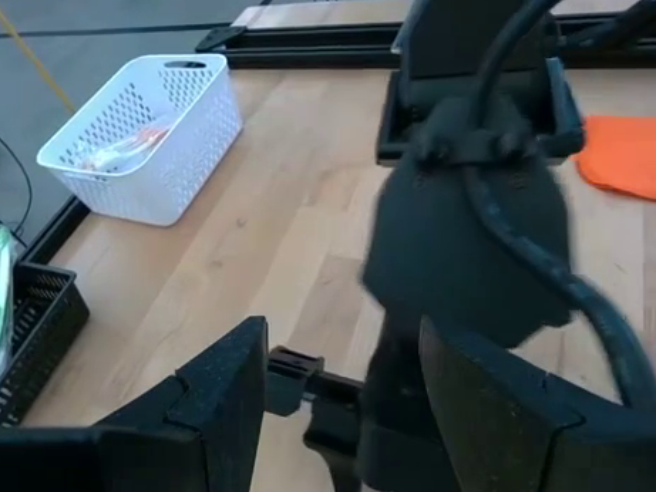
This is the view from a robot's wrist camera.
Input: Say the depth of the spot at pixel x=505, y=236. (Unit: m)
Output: About 0.137m
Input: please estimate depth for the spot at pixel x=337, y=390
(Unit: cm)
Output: About 24.0cm
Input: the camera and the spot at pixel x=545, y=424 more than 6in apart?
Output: No
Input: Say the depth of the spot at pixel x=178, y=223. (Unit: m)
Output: About 0.474m
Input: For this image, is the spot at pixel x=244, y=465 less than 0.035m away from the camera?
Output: No
